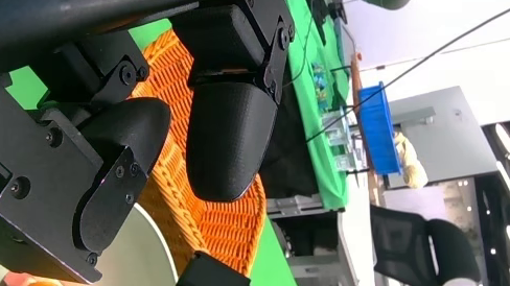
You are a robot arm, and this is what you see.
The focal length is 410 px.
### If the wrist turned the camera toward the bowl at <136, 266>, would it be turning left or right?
left

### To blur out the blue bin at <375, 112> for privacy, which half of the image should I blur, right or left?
right

